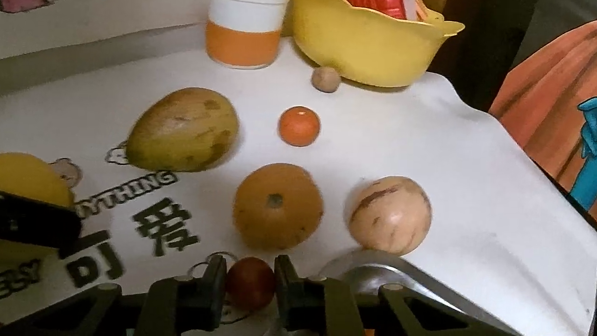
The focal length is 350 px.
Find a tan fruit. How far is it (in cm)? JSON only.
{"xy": [278, 207], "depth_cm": 17.4}
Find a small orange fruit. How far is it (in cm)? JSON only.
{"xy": [299, 125], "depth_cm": 25.8}
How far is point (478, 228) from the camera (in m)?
0.23
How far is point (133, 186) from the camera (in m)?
0.21
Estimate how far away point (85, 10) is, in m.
0.26
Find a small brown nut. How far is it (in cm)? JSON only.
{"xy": [325, 78], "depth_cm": 33.2}
